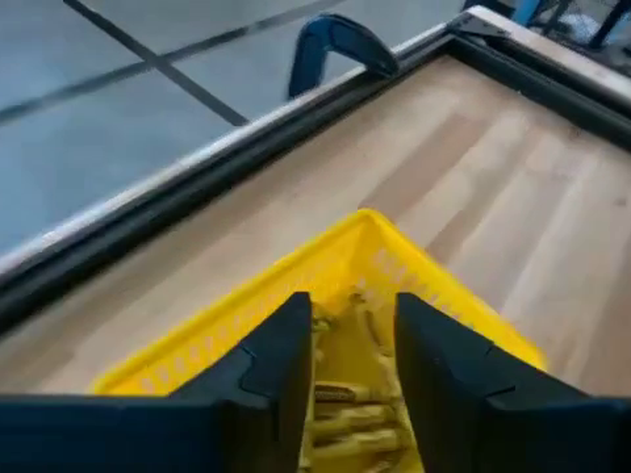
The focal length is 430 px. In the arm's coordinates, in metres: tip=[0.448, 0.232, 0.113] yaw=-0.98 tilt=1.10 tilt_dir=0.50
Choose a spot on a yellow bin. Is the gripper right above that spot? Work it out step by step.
Yellow bin: at (363, 260)
Going straight down, the gripper lands at: (295, 451)
Offset right in the image ≈ 0.029 m
Offset up in the image ≈ 0.089 m
Image right, in the arm's axes = (cos(yaw), sin(yaw)) = (cos(-0.98), sin(-0.98)) = (0.557, -0.830)
Image up, in the arm's axes = (-sin(yaw), cos(yaw)) = (0.830, 0.557)
Move = offset right × image right + offset up × image up = 0.029 × (0.557, -0.830) + 0.089 × (0.830, 0.557) = (0.090, 0.026) m
Target = tip + move = (0.448, 0.232) + (0.090, 0.026) = (0.538, 0.258) m
Distance to move = √(0.090² + 0.026²) = 0.094 m
Lined up (within 0.02 m)? 0.094 ≥ 0.02, so no
